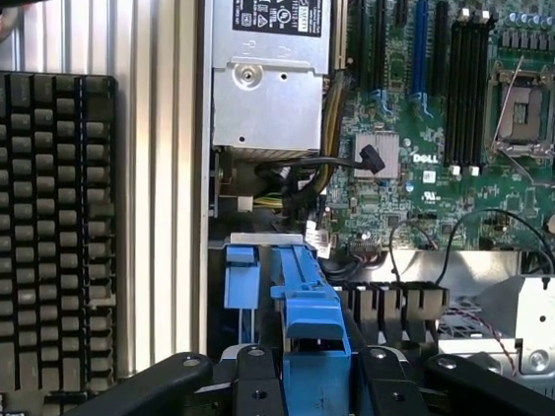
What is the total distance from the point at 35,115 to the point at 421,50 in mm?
356

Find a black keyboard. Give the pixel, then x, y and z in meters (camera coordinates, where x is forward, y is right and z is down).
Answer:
(37, 231), at (0.338, -0.211, 0.020)

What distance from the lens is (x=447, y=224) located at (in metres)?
0.401

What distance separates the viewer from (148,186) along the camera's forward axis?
0.373 meters

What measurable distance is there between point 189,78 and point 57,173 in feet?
0.484

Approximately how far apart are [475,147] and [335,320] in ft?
1.128

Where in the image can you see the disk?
(309, 291)

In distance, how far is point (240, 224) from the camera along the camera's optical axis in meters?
0.276

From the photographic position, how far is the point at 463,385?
0.302 ft

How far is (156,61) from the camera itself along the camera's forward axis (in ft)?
1.215

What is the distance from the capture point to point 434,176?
39.5 centimetres

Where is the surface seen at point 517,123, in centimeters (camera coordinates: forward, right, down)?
(40.0, 24.9, -8.7)

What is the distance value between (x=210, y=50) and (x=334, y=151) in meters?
0.125

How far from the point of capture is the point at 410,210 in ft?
1.297

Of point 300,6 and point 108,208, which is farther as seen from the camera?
point 108,208

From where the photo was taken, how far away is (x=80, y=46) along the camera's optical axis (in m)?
0.363

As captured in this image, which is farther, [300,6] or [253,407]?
[300,6]

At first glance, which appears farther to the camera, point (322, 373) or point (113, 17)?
point (113, 17)

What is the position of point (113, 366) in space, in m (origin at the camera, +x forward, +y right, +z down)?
(0.365, -0.156, 0.151)
